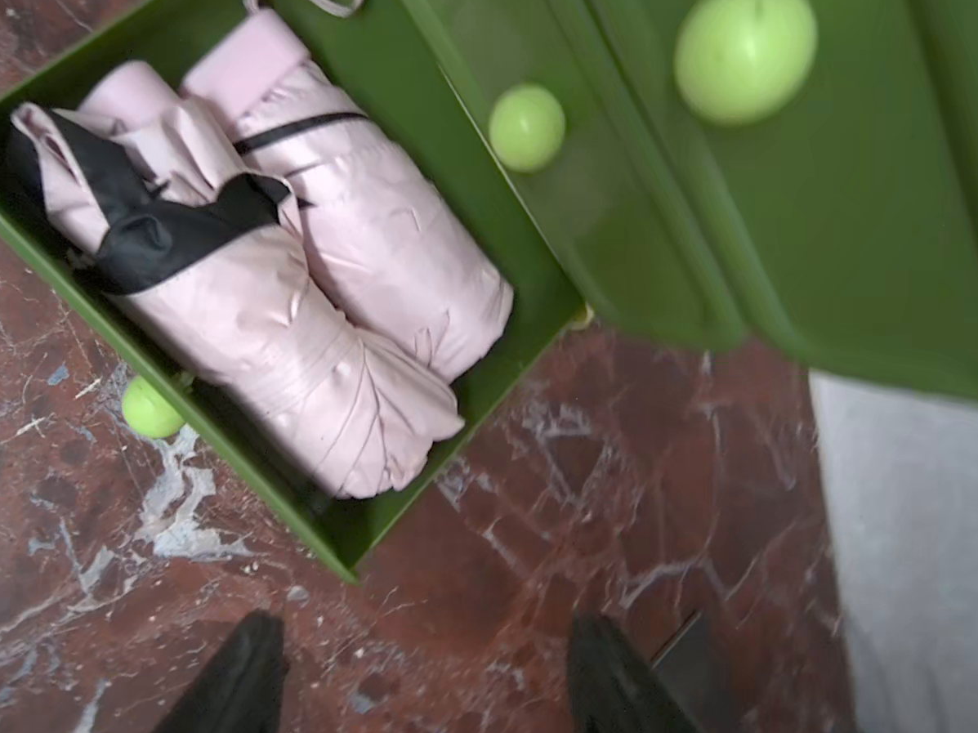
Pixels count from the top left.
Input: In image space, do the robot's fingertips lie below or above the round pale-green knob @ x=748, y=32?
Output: In the picture, the robot's fingertips are below the round pale-green knob @ x=748, y=32.
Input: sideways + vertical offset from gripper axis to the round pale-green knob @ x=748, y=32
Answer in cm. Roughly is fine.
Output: The gripper should go 6 cm to the right and 9 cm up.
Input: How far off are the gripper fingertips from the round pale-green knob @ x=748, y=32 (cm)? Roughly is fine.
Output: Something like 12 cm.
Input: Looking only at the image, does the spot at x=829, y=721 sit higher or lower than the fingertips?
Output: The spot at x=829, y=721 is lower in the image.
